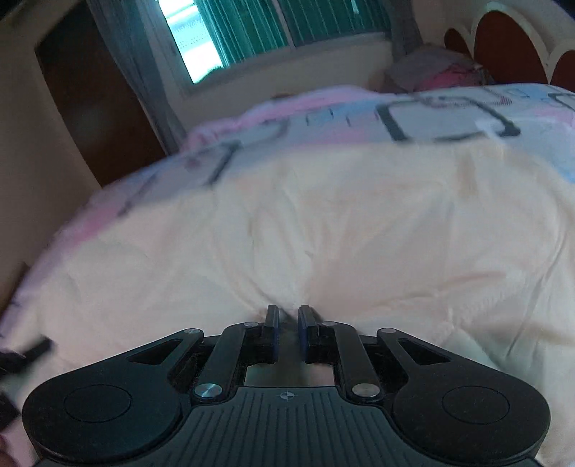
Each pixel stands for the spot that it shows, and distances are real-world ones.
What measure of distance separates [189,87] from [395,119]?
1.825 metres

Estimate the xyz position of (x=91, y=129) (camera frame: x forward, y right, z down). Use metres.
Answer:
(1.729, -1.756, -1.044)

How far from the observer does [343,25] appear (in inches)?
55.43

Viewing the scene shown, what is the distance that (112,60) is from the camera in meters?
1.335

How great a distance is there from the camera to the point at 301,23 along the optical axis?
56.04 inches

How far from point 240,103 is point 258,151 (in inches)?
60.42

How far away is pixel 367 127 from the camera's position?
465 millimetres

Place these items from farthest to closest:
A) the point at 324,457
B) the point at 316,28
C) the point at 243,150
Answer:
the point at 316,28
the point at 243,150
the point at 324,457

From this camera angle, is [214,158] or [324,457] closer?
[324,457]

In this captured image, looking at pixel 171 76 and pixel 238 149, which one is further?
pixel 171 76

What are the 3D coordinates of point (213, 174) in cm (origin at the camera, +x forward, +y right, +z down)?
(51.7, -15.4, -14.8)

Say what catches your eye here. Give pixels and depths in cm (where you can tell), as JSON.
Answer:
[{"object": "dark door", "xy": [90, 101], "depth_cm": 154.2}, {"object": "red-and-white headboard", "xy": [503, 40]}, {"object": "large cream garment", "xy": [323, 230]}, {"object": "pillow", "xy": [431, 72], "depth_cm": 108.6}]

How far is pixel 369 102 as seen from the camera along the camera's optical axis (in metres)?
0.588

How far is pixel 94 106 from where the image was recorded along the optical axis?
1.584 meters

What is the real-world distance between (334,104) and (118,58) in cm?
177.5

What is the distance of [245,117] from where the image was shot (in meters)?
0.876

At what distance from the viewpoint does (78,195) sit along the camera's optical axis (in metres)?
1.924

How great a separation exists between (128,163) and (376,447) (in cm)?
252.5
